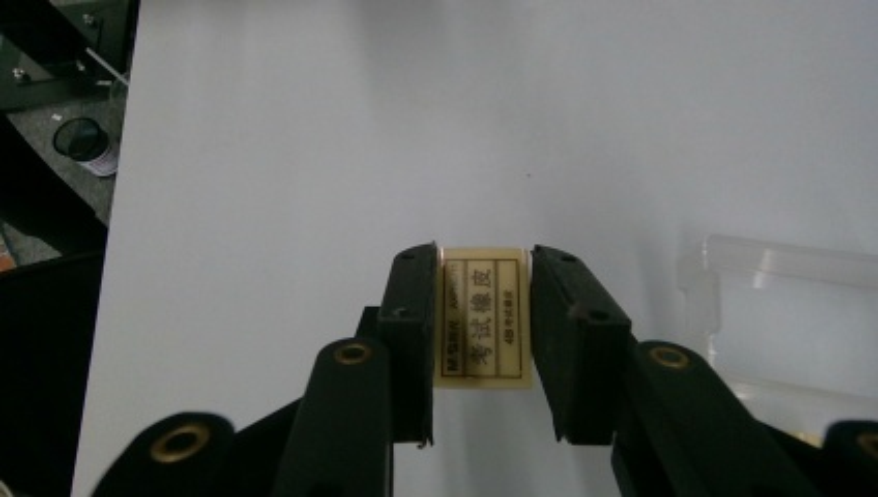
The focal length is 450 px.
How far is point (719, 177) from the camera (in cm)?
16.6
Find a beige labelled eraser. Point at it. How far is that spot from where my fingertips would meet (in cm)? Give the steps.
Where the fingertips would meet: pixel (474, 274), depth ≈ 11.2 cm
Beige labelled eraser: pixel (483, 278), depth ≈ 8.9 cm
Forward = object depth - fingertip depth = 8.9 - 11.2 = -2.3 cm
Right of the fingertips ≈ 0.0 cm
Down from the fingertips ≈ -0.1 cm
Straight-line distance = √(forward² + right² + down²) = √((-2.3)² + 0.0² + (-0.1)²) = 2.3 cm
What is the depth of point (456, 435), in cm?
14.0
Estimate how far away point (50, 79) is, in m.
1.135
